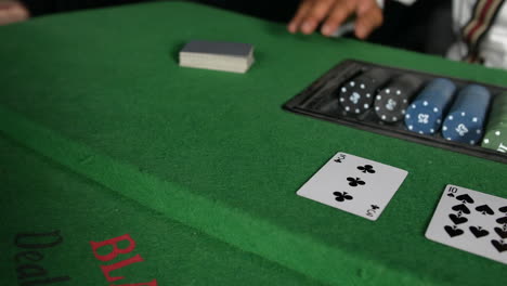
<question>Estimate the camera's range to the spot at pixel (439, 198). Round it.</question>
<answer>around 58 cm</answer>
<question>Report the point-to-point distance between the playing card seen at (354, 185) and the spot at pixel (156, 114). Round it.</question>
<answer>around 20 cm</answer>
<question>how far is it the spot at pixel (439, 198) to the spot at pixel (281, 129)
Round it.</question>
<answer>around 16 cm</answer>
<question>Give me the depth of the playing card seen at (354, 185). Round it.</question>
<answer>around 60 cm</answer>
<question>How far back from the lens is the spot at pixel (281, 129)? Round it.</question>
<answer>around 68 cm</answer>
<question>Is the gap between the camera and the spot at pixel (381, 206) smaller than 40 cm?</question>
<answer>no</answer>
